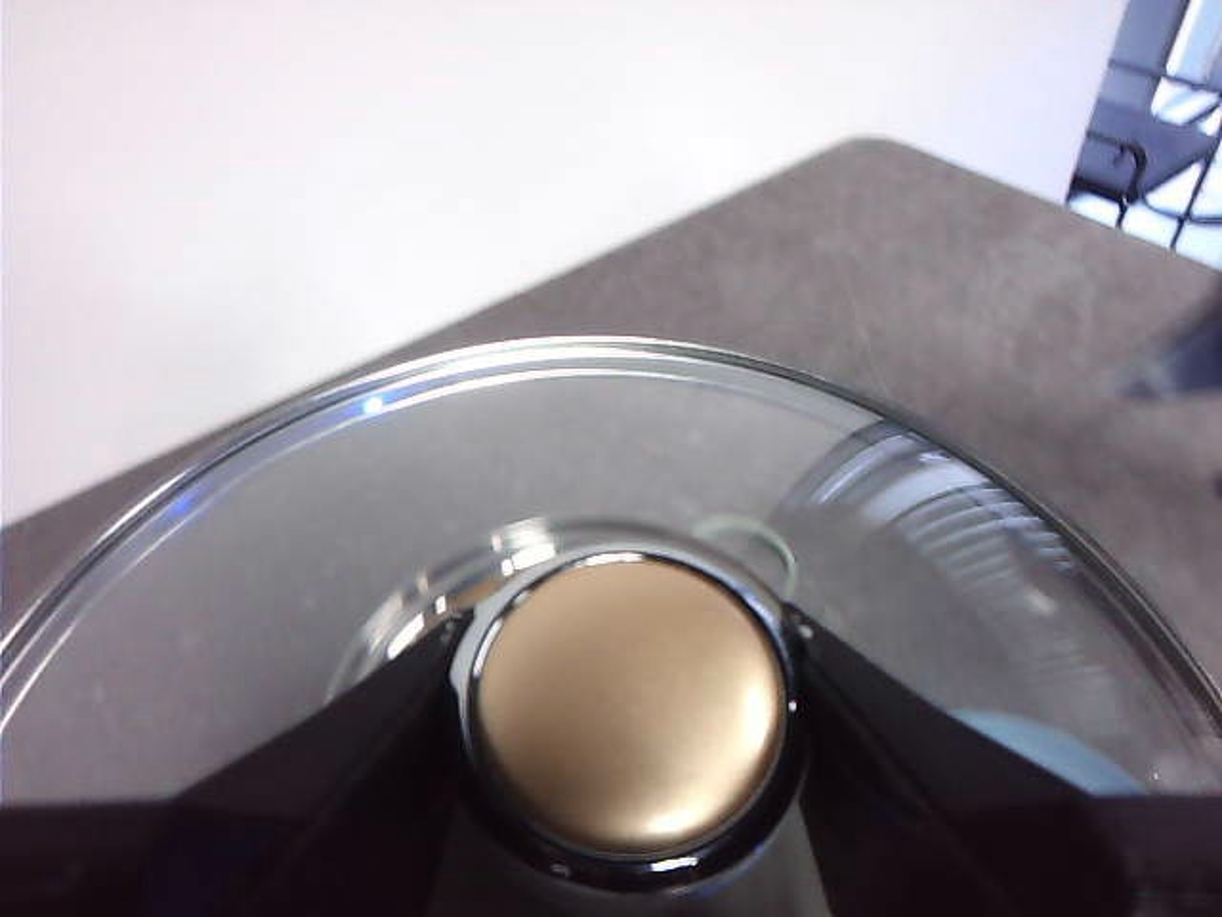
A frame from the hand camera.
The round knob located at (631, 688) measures 3.5 centimetres across.
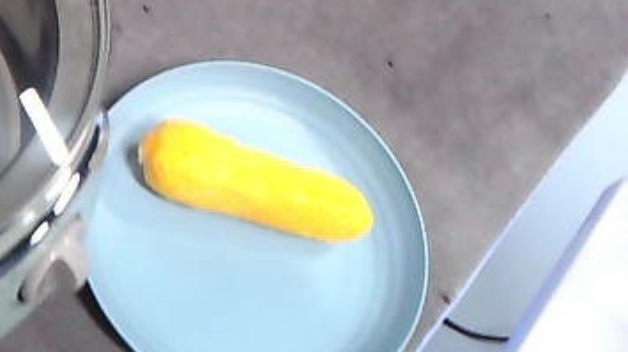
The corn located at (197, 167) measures 3.8 centimetres across.
